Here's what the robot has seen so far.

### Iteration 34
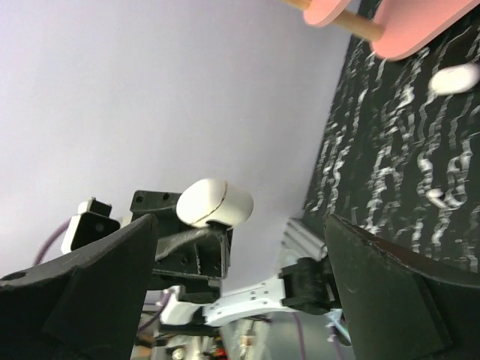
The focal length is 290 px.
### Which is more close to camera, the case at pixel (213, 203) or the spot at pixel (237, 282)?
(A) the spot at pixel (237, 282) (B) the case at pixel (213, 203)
B

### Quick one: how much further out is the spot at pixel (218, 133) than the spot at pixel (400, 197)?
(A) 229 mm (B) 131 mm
A


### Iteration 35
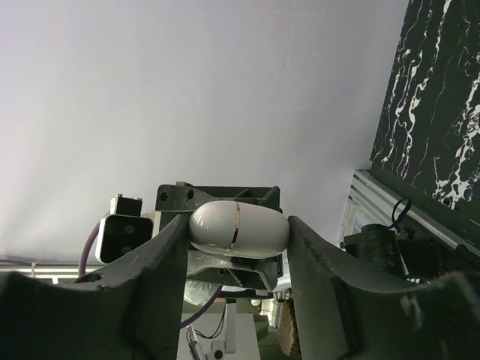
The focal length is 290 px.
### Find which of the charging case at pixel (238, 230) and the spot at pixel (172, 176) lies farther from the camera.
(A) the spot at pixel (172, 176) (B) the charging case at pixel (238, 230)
A

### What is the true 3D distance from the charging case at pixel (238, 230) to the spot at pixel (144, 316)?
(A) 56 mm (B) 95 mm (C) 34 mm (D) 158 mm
A

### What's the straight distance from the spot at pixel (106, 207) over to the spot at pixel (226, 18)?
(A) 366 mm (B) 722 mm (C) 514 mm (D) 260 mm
C


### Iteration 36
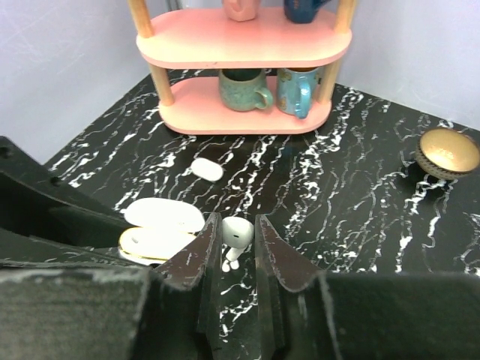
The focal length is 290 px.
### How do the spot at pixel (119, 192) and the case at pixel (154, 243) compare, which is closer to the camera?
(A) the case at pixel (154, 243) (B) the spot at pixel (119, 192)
A

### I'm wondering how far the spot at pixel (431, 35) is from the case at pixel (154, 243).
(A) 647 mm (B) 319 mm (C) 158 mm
A


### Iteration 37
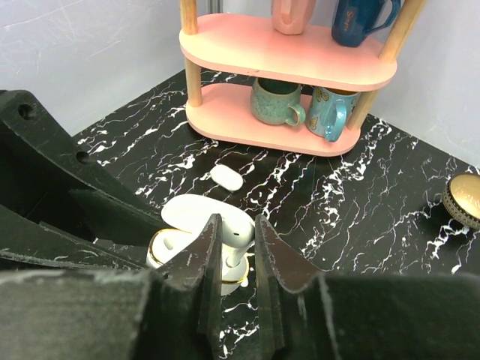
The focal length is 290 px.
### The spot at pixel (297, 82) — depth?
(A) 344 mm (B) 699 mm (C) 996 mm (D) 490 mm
D

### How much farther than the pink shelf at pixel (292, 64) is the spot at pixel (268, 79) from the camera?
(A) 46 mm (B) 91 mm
B

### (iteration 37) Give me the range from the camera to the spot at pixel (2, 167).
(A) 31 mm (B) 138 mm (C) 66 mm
B

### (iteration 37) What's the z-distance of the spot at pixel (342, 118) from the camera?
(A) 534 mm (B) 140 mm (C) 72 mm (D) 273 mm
A

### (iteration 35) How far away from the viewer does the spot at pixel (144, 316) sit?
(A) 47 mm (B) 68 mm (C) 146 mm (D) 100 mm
B

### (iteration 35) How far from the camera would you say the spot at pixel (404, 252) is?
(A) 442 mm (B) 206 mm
A

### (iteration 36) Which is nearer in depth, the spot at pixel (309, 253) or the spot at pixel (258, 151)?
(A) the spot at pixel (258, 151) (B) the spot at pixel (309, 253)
B

